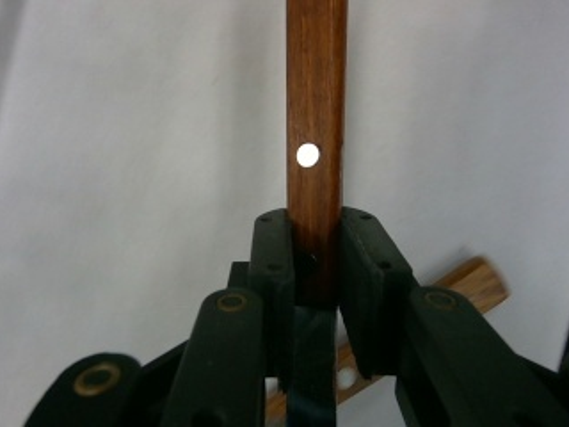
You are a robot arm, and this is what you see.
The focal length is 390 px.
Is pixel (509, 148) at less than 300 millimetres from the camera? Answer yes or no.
Yes.
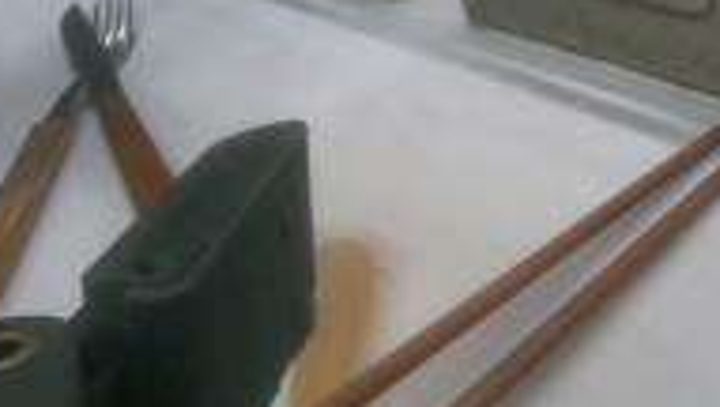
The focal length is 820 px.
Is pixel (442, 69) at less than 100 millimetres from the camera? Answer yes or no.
No.
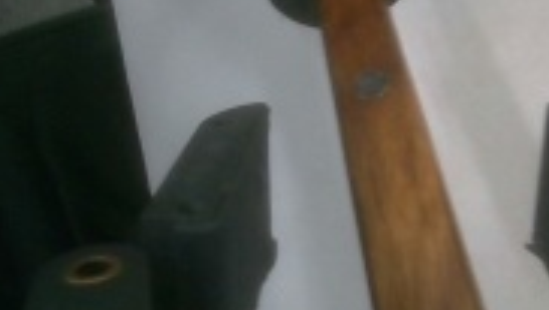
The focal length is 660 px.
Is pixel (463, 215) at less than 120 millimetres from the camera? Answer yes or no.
No.
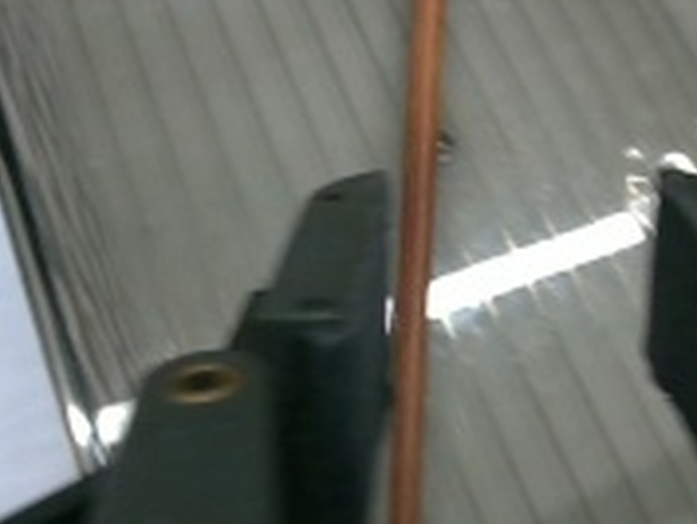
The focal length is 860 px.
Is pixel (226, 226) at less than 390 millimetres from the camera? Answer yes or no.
Yes.
